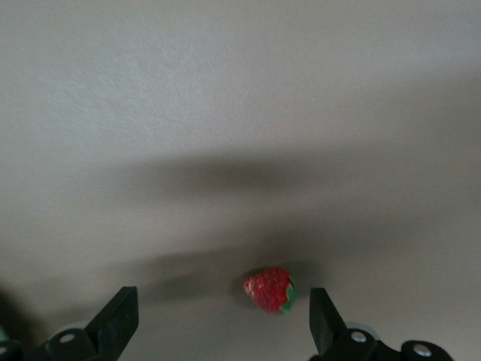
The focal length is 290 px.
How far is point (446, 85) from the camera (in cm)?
21.6
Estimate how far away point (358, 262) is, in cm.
22.9
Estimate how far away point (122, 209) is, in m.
0.196
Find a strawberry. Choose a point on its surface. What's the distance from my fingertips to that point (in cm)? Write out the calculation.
Where the fingertips would meet: pixel (224, 294), depth ~ 16.4 cm
Strawberry: pixel (270, 289), depth ~ 20.2 cm
Ahead = object depth - fingertip depth = 20.2 - 16.4 = 3.8 cm
Right of the fingertips ~ 2.9 cm
Down from the fingertips ~ 1.2 cm
Straight-line distance = sqrt(ahead**2 + right**2 + down**2) = sqrt(3.8**2 + 2.9**2 + 1.2**2) = 4.9 cm
